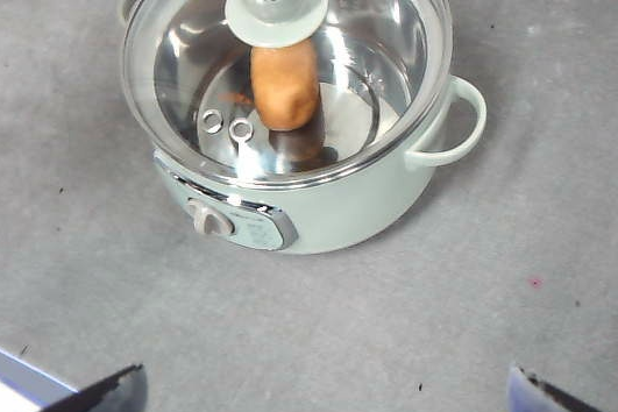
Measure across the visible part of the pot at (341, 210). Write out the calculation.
True size ≈ 23.8 cm
Edges: (142, 127), (484, 127)
Apparent size = 484 − 142 = 342 px
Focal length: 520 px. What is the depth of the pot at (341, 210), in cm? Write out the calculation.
Depth = focal length × true size ÷ apparent size = 520 × 23.8 ÷ 342 = 36.2 cm
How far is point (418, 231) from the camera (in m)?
0.474
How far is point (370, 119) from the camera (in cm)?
47.3
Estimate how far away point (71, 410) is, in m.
0.101
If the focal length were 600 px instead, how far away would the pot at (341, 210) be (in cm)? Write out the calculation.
Depth = focal length × true size ÷ apparent size = 600 × 23.8 ÷ 342 = 41.8 cm
